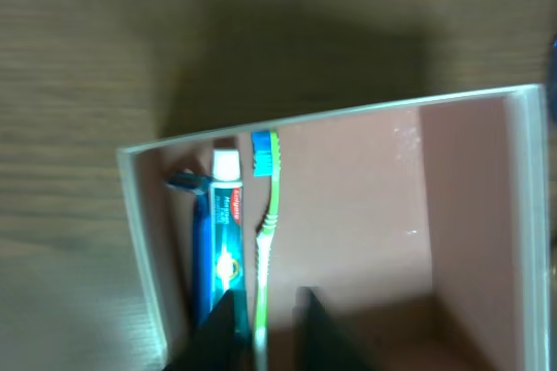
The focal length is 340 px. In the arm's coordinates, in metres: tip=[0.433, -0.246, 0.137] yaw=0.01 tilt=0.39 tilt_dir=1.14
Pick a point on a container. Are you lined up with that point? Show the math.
Container: at (411, 233)
Going straight down, the gripper lands at: (226, 219)
Offset right in the image ≈ 0.142 m
Offset up in the image ≈ -0.018 m
Image right, in the arm's axes = (cos(yaw), sin(yaw)) = (cos(0.01), sin(0.01)) = (1.000, 0.010)
Image up, in the arm's axes = (-sin(yaw), cos(yaw)) = (-0.010, 1.000)
Move = offset right × image right + offset up × image up = 0.142 × (1.000, 0.010) + (-0.018) × (-0.010, 1.000) = (0.142, -0.017) m
New position = tip + move = (0.433, -0.246) + (0.142, -0.017) = (0.575, -0.263) m
Distance to move = √(0.142² + (-0.017)²) = 0.143 m
Lined up (within 0.02 m)? 0.143 ≥ 0.02, so no
